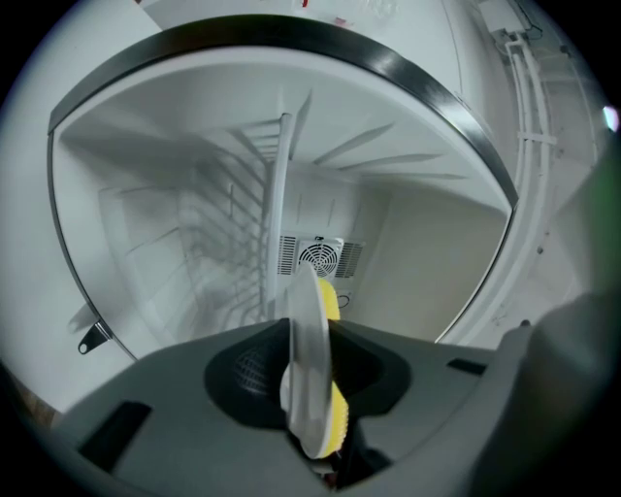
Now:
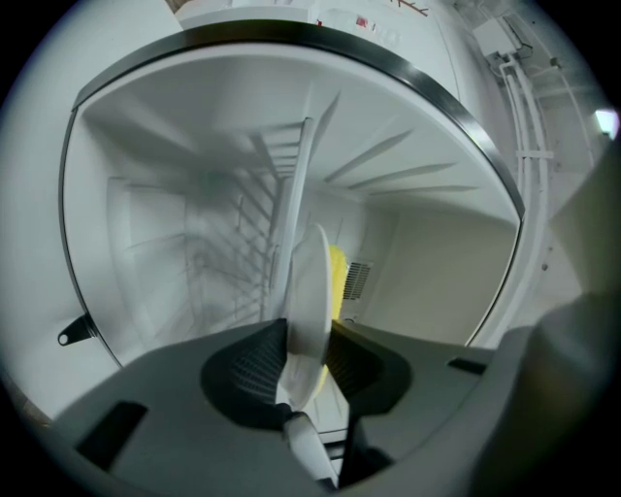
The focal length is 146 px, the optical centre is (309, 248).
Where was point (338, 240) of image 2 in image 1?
[330, 221]
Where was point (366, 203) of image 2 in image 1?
[357, 183]
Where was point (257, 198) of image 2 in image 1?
[247, 185]
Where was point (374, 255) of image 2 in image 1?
[366, 235]
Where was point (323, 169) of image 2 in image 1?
[310, 154]
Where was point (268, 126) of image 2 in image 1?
[246, 123]
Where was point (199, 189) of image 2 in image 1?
[188, 181]
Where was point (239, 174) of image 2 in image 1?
[226, 161]
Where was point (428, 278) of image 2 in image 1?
[418, 258]
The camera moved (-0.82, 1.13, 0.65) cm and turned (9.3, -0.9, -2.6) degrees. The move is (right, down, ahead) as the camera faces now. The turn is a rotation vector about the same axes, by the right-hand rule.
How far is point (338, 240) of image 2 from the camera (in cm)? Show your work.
Same point in image 1: (330, 221)
Lens distortion: small
Corrected for the turn = (330, 221) rotated by (-9.3, 0.9, 2.6) degrees = (333, 246)
Shift in y = 246 − 240 = 6 px, too small to triangulate
Estimated depth ≈ 27.3 cm
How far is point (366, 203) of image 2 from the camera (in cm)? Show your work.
Same point in image 1: (357, 183)
Lens distortion: small
Corrected for the turn = (357, 183) rotated by (-9.3, 0.9, 2.6) degrees = (359, 212)
Shift in y = 212 − 203 = 9 px, too small to triangulate
Estimated depth ≈ 25.8 cm
